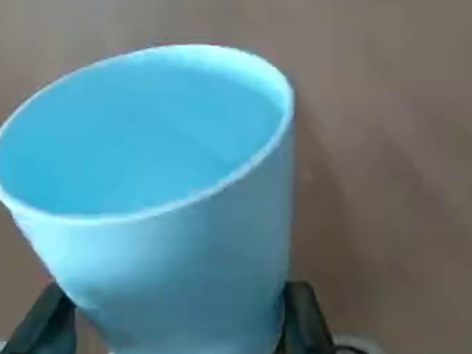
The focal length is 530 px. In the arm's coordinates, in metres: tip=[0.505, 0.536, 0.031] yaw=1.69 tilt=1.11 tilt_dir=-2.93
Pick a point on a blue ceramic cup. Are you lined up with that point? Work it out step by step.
Blue ceramic cup: pixel (142, 172)
Where the gripper would land if lowered vertically: (199, 349)
Gap right in the image ~ -0.013 m
Gap up in the image ~ 0.043 m
Image right, in the arm's axes = (cos(yaw), sin(yaw)) = (cos(1.69), sin(1.69)) = (-0.119, 0.993)
Image up, in the arm's axes = (-sin(yaw), cos(yaw)) = (-0.993, -0.119)
Move = gap right * image right + gap up * image up = -0.013 * (-0.119, 0.993) + 0.043 * (-0.993, -0.119) = (-0.041, -0.018) m
New position = tip + move = (0.505, 0.536) + (-0.041, -0.018) = (0.464, 0.518) m
Length of the move = sqrt((-0.041)**2 + (-0.018)**2) = 0.045 m
Lined up (within 0.02 m)? 0.045 >= 0.02, so no
